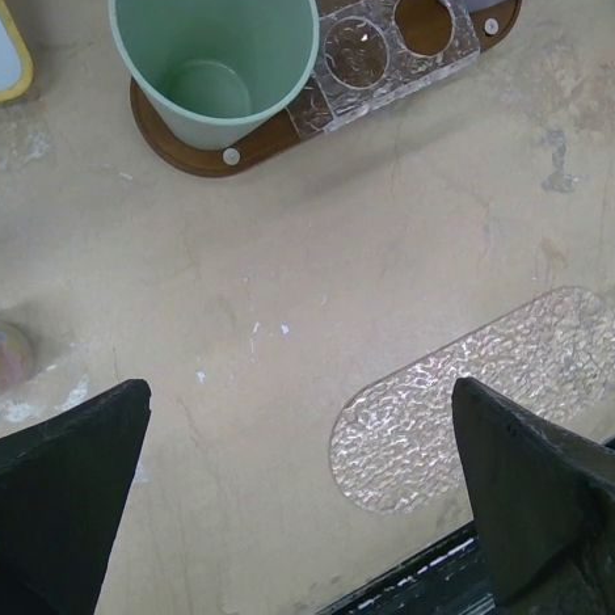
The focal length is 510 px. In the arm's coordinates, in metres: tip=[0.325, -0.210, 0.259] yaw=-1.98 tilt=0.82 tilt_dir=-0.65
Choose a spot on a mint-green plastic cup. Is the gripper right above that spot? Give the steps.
Mint-green plastic cup: pixel (220, 57)
Going straight down, the gripper lands at: (233, 323)
Gap right in the image ≈ -0.012 m
Gap up in the image ≈ 0.175 m
Image right, in the arm's axes = (cos(yaw), sin(yaw)) = (cos(-1.98), sin(-1.98)) = (-0.398, -0.917)
Image up, in the arm's axes = (-sin(yaw), cos(yaw)) = (0.917, -0.398)
Move = gap right × image right + gap up × image up = -0.012 × (-0.398, -0.917) + 0.175 × (0.917, -0.398) = (0.165, -0.059) m
New position = tip + move = (0.325, -0.210) + (0.165, -0.059) = (0.490, -0.269) m
Length of the move = √(0.165² + (-0.059)²) = 0.175 m
Lined up (within 0.02 m)? 0.175 ≥ 0.02, so no
